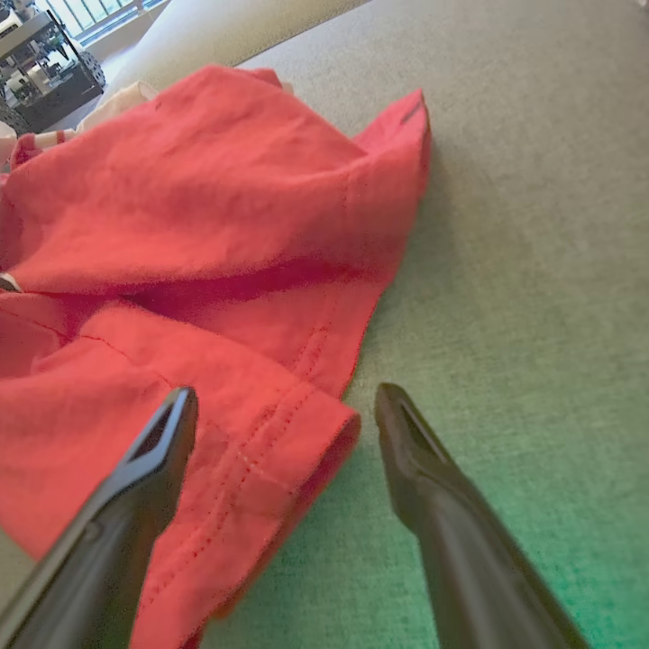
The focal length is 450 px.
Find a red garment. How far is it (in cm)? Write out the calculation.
Pixel: (203, 226)
Opposite edges: (5, 530), (333, 128)
Size in pixels = √((333 - 5)² + (530 - 128)²) = 519 px
Real size ≈ 15.9 cm
Distance from the camera = focal length · real size / size in pixels = 450 · 15.9 / 519 = 13.8 cm
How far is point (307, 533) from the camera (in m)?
0.110
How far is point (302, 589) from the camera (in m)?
0.105
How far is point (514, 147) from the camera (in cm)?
14.3
